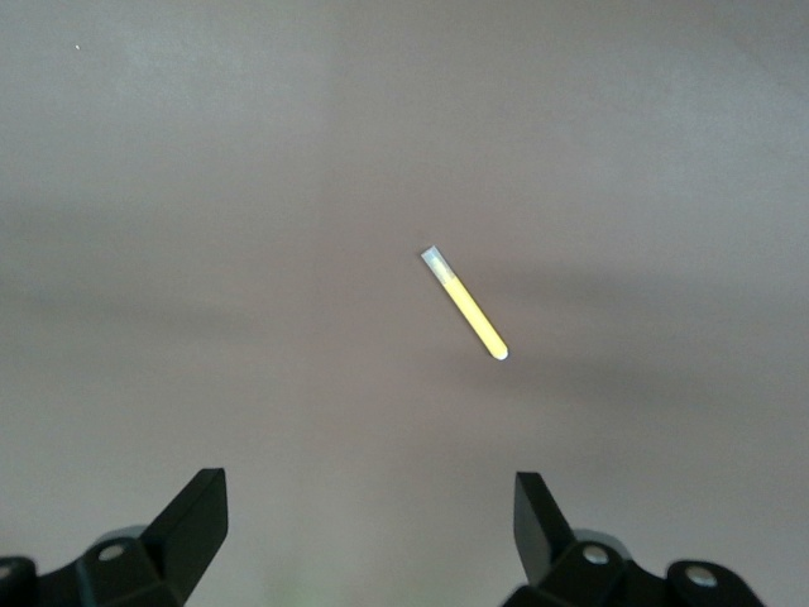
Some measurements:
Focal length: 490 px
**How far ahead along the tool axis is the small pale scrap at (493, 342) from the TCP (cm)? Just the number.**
32.8

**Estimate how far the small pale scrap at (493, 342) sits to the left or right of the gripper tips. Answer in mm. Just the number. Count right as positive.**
+100

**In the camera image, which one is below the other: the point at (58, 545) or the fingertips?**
the point at (58, 545)

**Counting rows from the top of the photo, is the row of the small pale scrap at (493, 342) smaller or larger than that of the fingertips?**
smaller

